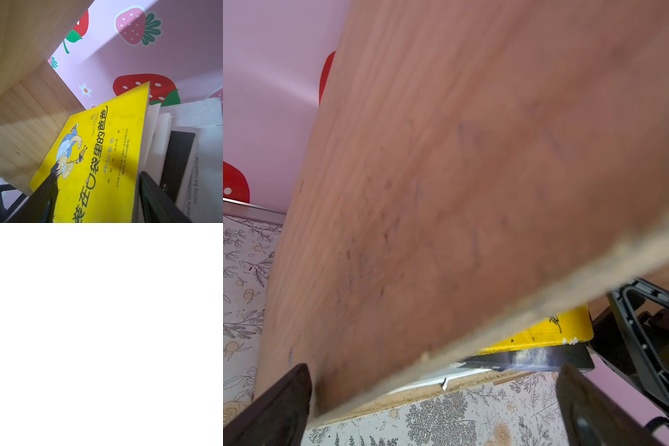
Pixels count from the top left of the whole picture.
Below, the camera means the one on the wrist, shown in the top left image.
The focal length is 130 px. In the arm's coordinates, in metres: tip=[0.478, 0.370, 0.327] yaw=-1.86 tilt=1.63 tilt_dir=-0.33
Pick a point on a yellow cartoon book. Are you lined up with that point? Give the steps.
Yellow cartoon book: at (95, 144)
Spot straight below the gripper: (108, 193)
Gap right in the image ≈ -0.008 m
Gap up in the image ≈ 0.055 m
Image right, in the arm's axes = (cos(yaw), sin(yaw)) = (cos(-1.86), sin(-1.86)) = (-0.285, -0.958)
Image up, in the arm's axes = (-sin(yaw), cos(yaw)) = (0.958, -0.285)
Move = gap right × image right + gap up × image up = -0.008 × (-0.285, -0.958) + 0.055 × (0.958, -0.285) = (0.055, -0.008) m
Target = tip + move = (0.478, 0.370) + (0.055, -0.008) = (0.533, 0.362) m
Distance to move = √(0.055² + (-0.008)²) = 0.056 m
Lined up (within 0.02 m)? 0.056 ≥ 0.02, so no
